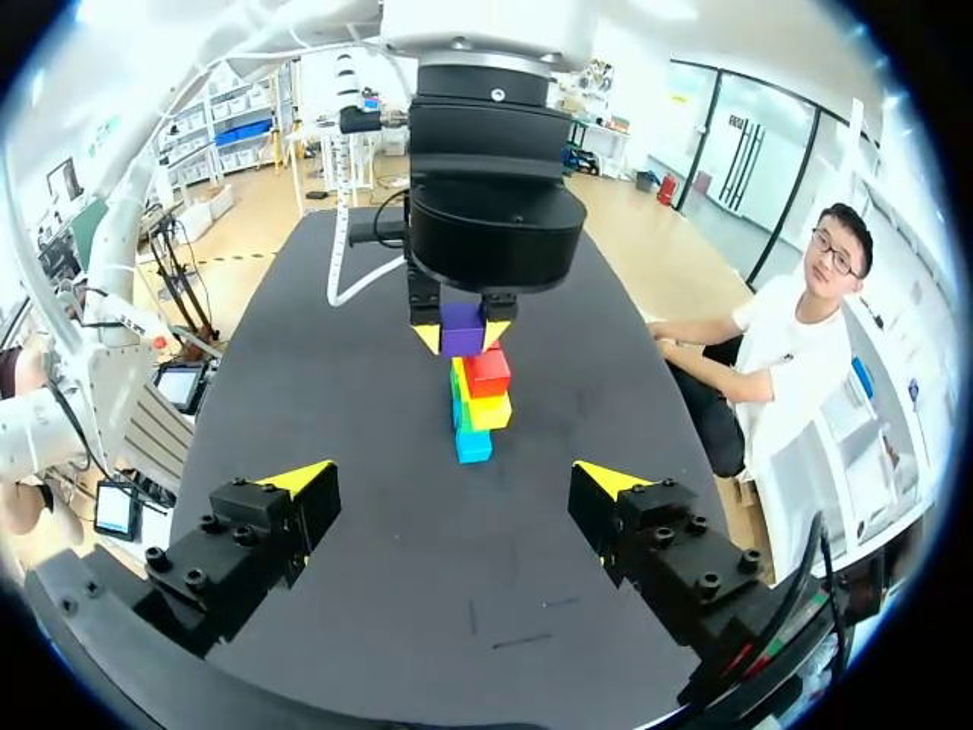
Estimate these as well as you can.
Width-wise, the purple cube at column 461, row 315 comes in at 3.0 cm.
